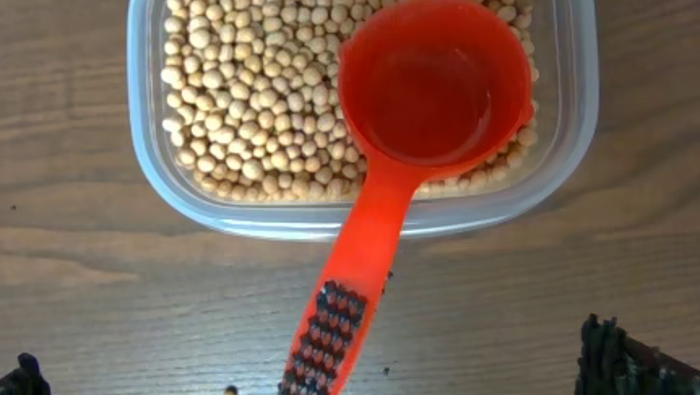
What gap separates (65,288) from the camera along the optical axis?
255 mm

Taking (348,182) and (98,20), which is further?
(98,20)

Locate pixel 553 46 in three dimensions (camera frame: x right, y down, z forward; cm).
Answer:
(7.0, -5.3, 19.1)

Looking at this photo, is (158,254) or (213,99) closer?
(213,99)

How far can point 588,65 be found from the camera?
178mm

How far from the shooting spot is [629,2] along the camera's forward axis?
0.252 meters

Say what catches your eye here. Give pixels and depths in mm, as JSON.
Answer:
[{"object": "tub", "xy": [566, 10], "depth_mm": 185}, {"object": "red scoop", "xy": [432, 83], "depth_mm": 196}]

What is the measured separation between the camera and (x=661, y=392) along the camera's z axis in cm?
7.7

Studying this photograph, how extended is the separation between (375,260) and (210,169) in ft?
0.232

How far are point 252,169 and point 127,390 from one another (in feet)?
0.468

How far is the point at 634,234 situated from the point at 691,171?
3.7cm

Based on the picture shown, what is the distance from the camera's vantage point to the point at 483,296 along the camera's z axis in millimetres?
251

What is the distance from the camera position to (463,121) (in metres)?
0.194

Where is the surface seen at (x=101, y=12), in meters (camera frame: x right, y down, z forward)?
(-0.126, -0.094, 0.257)

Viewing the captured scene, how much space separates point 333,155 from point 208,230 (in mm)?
87

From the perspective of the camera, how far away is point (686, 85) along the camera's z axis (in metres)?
0.251

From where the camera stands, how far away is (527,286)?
0.822ft
